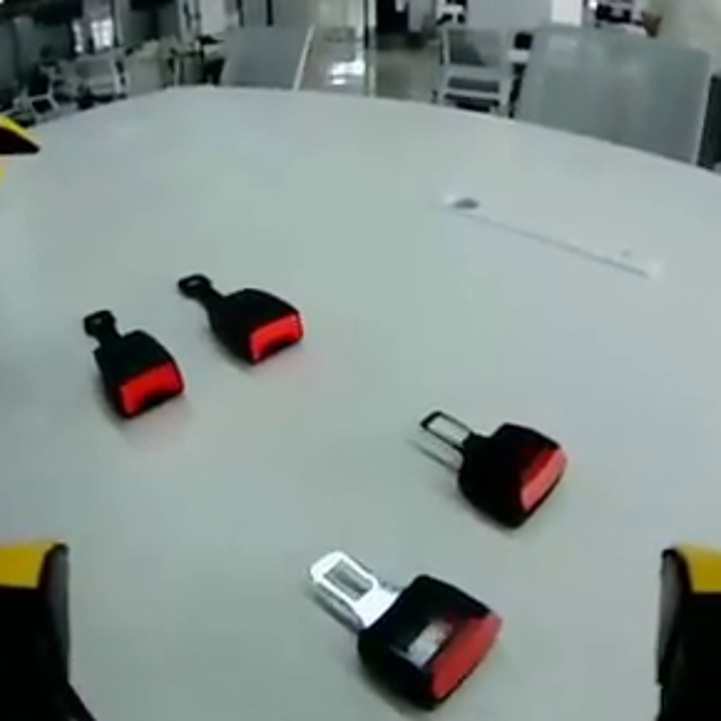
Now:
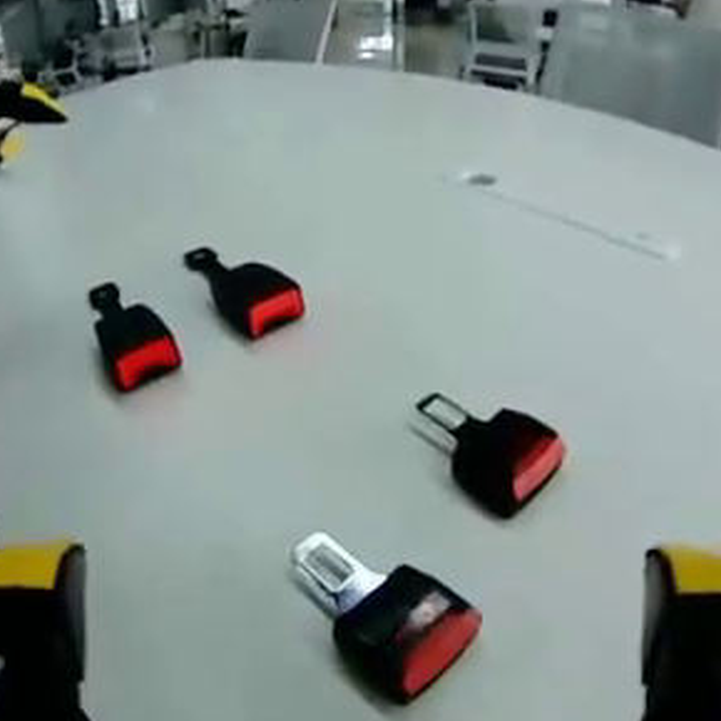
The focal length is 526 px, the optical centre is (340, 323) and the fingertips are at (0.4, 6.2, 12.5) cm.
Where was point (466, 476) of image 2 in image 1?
[472, 488]
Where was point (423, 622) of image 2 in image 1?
[447, 629]
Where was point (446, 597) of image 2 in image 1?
[467, 604]
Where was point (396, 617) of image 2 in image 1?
[420, 626]
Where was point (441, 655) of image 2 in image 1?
[465, 660]
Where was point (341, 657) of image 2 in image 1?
[366, 668]
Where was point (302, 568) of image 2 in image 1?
[321, 585]
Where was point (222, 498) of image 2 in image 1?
[234, 520]
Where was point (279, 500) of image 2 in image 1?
[289, 522]
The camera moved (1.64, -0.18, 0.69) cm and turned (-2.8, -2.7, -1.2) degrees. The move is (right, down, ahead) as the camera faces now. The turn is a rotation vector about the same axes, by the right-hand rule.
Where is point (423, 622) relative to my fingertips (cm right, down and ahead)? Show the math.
Match in image 1: (447, 629)
Lens distortion: significant, but it mostly cancels in the depth
Without the rotation = (447, 629) rotated by (2.8, 2.7, 1.2) degrees = (464, 601)
Disparity in x = 464 − 423 = 41 px
Pixels from centre = 464 − 340 = 124 px
Depth = (focal length × move right − pixels from centre × move ahead) / disparity = (526 × 1.64 − 124 × 0.69) / 41 = (862.64 − 85.56) / 41 = 777.08 / 41 = 19.0 cm
Right of the camera ≈ 3.4 cm
Down from the camera ≈ 12.4 cm
From the fingertips = (right, down, depth) − fingertips = (3.4, 12.4, 19.0) − (0.4, 6.2, 12.5) = (3.0, 6.2, 6.5) cm
Between the fingers? no
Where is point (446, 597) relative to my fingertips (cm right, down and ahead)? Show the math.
Match in image 1: (467, 604)
Lens distortion: too large to triangulate
Estimated depth ≈ 19.4 cm
Right of the camera ≈ 4.4 cm
Down from the camera ≈ 11.4 cm
From the fingertips = (right, down, depth) − fingertips = (4.4, 11.4, 19.4) − (0.4, 6.2, 12.5) = (4.0, 5.2, 6.9) cm
Between the fingers? no
